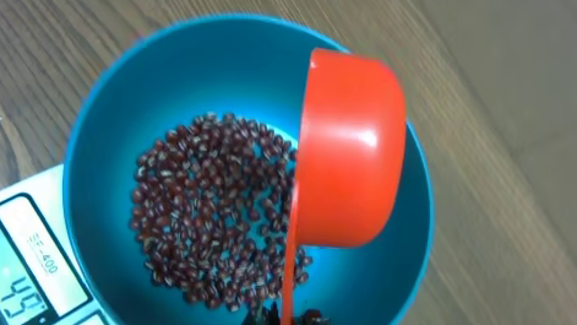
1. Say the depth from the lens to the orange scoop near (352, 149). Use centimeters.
10.3 centimeters
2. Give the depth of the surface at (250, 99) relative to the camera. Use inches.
9.6 inches
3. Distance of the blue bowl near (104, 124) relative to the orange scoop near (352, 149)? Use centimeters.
12.2 centimeters
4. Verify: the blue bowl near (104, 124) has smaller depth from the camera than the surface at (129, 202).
Yes
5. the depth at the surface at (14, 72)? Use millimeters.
248 millimeters
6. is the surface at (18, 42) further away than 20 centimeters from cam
Yes
